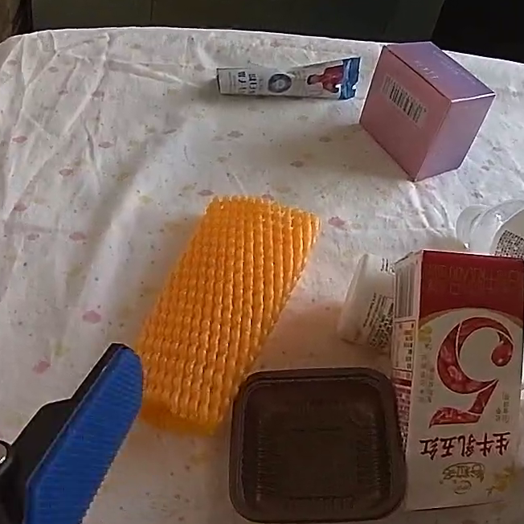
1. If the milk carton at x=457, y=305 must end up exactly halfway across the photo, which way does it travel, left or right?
left
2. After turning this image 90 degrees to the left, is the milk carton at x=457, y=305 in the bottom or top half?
top
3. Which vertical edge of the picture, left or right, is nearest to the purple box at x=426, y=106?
right
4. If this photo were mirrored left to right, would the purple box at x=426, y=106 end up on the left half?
yes
